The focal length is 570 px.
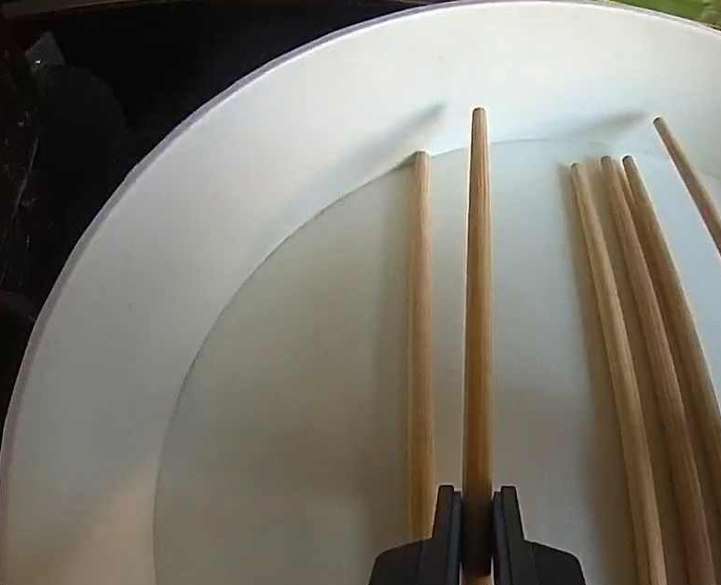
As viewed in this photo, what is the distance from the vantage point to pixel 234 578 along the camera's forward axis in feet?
0.440

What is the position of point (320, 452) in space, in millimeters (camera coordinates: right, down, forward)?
(-12, 43, 149)

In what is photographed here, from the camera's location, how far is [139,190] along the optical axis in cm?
13.0

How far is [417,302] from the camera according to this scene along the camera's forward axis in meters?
0.164

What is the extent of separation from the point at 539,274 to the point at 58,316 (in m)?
0.134

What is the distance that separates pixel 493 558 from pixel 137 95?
0.289m

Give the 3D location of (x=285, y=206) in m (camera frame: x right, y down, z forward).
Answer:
(-0.024, -0.027, 0.176)

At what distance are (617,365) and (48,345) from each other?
14.7cm

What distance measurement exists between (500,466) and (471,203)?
0.076 meters

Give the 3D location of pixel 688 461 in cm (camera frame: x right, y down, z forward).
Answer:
(8.8, 4.5, 12.9)

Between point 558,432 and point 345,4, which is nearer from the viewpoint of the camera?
point 558,432

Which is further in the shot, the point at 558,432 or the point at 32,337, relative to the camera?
the point at 558,432

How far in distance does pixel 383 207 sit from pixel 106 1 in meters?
0.324

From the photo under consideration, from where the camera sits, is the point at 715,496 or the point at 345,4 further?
the point at 345,4

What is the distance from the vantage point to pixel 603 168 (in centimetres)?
18.2

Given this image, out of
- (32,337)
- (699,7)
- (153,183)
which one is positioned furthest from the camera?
(699,7)

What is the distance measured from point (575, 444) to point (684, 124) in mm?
122

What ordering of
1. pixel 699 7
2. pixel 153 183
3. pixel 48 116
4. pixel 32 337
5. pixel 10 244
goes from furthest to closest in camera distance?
1. pixel 699 7
2. pixel 48 116
3. pixel 10 244
4. pixel 153 183
5. pixel 32 337

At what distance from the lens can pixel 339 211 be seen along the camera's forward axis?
0.186 meters

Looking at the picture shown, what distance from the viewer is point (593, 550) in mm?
125

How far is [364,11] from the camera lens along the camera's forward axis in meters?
0.297

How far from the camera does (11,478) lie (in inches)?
3.80

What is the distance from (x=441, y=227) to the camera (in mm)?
179
